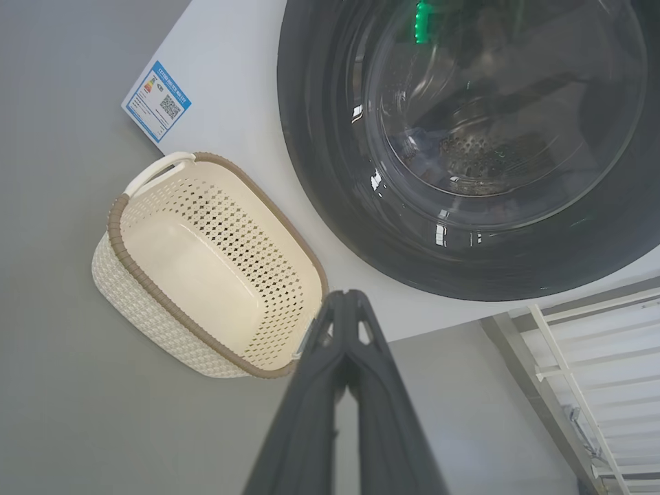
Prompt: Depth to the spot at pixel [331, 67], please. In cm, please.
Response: 35.8cm

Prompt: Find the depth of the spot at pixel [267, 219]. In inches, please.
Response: 20.6in

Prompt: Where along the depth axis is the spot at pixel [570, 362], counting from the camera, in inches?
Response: 50.8in

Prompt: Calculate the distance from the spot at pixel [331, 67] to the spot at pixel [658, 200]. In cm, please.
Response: 37.1cm

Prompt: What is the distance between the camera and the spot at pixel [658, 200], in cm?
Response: 31.1cm

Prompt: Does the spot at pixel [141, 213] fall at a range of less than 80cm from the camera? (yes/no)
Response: yes

